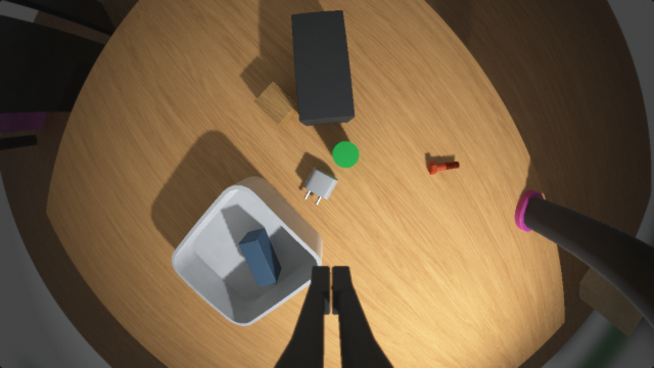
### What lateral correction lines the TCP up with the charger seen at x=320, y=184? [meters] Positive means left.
+0.011

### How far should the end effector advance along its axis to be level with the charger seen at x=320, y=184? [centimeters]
23.6

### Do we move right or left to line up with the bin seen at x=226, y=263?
left

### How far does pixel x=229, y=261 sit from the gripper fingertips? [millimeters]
350

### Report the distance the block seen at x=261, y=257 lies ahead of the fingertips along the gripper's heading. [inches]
8.3

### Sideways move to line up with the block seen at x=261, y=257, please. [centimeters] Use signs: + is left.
+10.1

